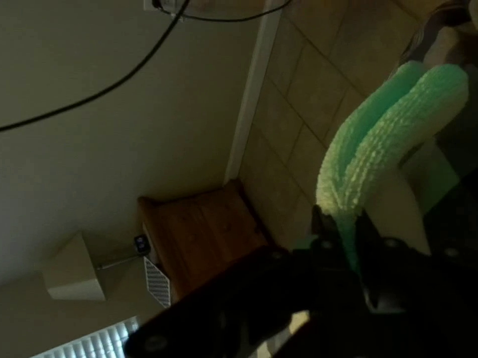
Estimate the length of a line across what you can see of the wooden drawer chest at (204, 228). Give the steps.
Actual size ≈ 65.4 cm
Edge pixels: (155, 250), (249, 209)
Size in pixels = √((249 − 155)² + (250 − 209)²) = 103 px
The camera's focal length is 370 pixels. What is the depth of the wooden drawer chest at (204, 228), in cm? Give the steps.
Distance = focal length × actual size ÷ size in pixels = 370 × 65.4 ÷ 103 = 234.9 cm
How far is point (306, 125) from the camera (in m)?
1.734
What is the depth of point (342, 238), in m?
0.153
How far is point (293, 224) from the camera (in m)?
2.053
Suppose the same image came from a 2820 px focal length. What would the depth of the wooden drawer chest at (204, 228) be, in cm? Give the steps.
Distance = focal length × actual size ÷ size in pixels = 2820 × 65.4 ÷ 103 = 1790.6 cm
